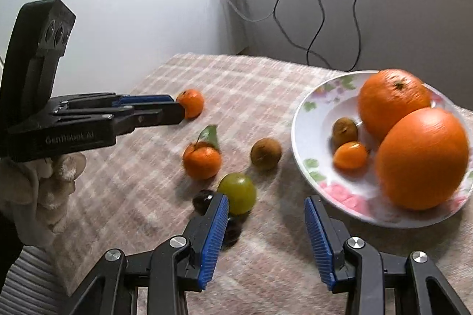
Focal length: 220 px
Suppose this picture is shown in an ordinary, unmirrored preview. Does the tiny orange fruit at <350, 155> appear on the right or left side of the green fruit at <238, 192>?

right

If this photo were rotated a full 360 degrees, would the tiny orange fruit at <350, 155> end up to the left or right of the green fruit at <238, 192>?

right

